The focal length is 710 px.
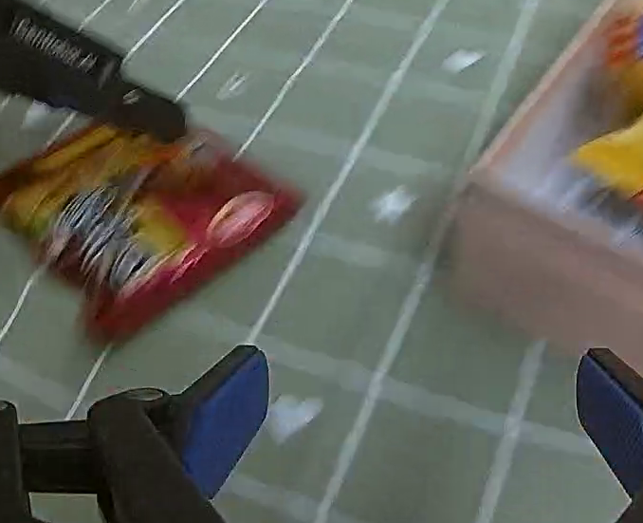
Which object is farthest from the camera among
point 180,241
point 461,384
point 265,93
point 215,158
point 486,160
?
point 265,93

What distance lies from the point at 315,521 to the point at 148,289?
10.3cm

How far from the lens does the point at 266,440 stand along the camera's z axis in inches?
9.09

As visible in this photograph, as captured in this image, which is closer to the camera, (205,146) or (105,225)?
(105,225)

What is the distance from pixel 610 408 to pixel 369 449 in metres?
0.12

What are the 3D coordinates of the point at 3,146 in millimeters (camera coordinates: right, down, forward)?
(-163, -54, 329)

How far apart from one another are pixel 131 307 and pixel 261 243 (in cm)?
5.8

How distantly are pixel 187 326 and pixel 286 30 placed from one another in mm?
183

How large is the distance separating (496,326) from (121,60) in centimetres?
16.2

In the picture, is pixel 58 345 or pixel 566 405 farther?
pixel 58 345

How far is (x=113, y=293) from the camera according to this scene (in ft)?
0.84

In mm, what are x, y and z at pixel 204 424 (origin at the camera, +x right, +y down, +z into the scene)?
(-18, 25, 106)

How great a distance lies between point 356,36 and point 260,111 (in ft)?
0.24

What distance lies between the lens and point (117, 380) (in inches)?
9.78

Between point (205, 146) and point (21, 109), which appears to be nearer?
point (205, 146)

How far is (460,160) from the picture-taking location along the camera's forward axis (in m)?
0.30

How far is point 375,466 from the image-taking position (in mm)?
223

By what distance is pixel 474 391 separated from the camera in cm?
23.5

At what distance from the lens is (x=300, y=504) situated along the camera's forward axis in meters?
0.22

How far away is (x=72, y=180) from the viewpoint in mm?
289

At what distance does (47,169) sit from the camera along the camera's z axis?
0.967ft

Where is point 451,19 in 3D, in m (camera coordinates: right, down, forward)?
(0.069, -0.130, 0.361)

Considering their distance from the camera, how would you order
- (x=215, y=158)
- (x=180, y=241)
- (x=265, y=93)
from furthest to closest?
(x=265, y=93) > (x=215, y=158) > (x=180, y=241)
